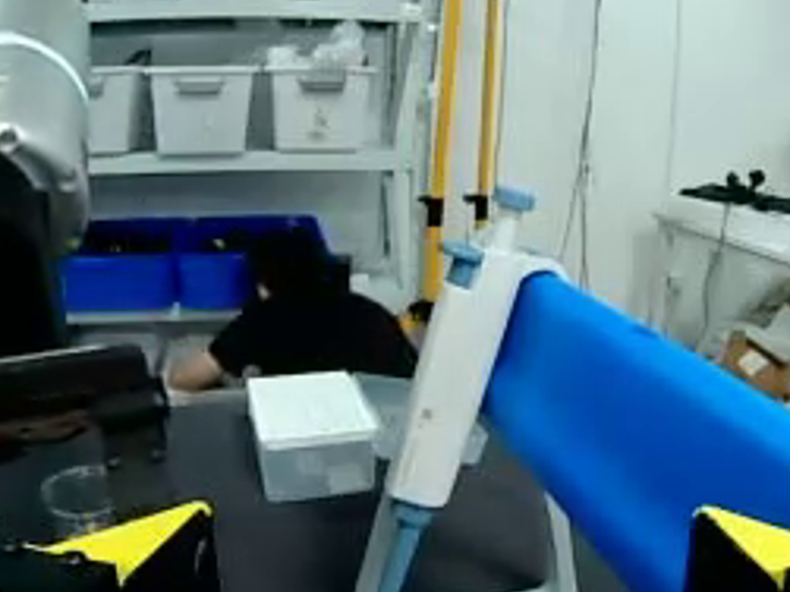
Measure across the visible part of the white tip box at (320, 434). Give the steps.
Physical span ≈ 10.8 cm
Edge pixels: (257, 442), (382, 428)
Span in the image = √((382 − 257)² + (442 − 428)²) = 126 px
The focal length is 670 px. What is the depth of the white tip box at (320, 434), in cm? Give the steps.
Distance from the camera = focal length × physical span / span in the image = 670 × 10.8 / 126 = 57.4 cm
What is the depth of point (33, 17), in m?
0.274
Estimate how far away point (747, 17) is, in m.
2.728
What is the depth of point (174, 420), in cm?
67.1
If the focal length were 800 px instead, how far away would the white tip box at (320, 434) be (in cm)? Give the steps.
Distance from the camera = focal length × physical span / span in the image = 800 × 10.8 / 126 = 68.6 cm
